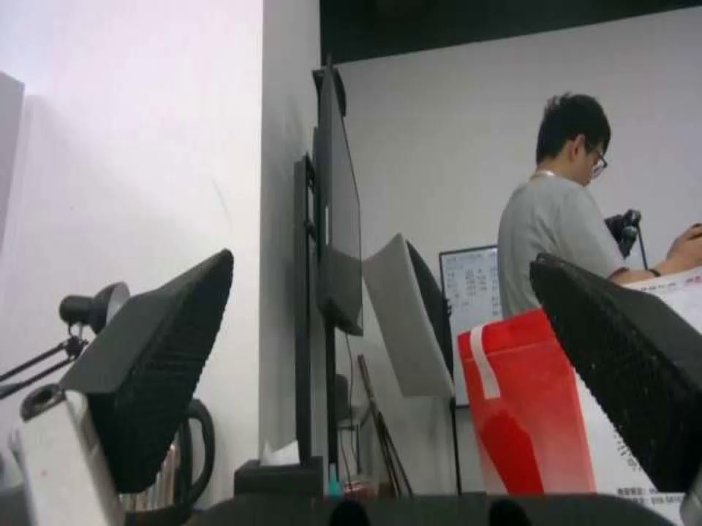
Could you check which is nearer to the camera, the surface at x=224, y=458 or the surface at x=209, y=164?
Options: the surface at x=209, y=164 | the surface at x=224, y=458
Answer: the surface at x=224, y=458
How do the surface at x=589, y=113 and the surface at x=245, y=367 compare, which is closer to the camera?
Options: the surface at x=589, y=113 | the surface at x=245, y=367
Answer: the surface at x=245, y=367
How distant is the surface at x=589, y=113 from the surface at x=101, y=241?
Options: 1707 millimeters | 4985 millimeters | 2917 millimeters | 999 millimeters
Answer: 1707 millimeters
How far from the surface at x=415, y=300 is the surface at x=209, y=164?
Options: 2017 millimeters | 1164 millimeters
Answer: 1164 millimeters
What distance is the surface at x=101, y=241 from the camera at?
Options: 2273 millimeters | 597 millimeters | 4435 millimeters | 1165 millimeters
Answer: 1165 millimeters
Tell me the distance from the viewpoint to the surface at x=415, y=300.
Options: 1903 millimeters | 1039 millimeters
Answer: 1903 millimeters
What depth does the camera see the surface at x=300, y=453 at?
Options: 1107 millimeters | 2036 millimeters
Answer: 1107 millimeters
Between the surface at x=300, y=453 and the surface at x=245, y=367, what's the distance?
Options: 83 millimeters | 124 millimeters | 184 millimeters | 275 millimeters
Answer: 275 millimeters
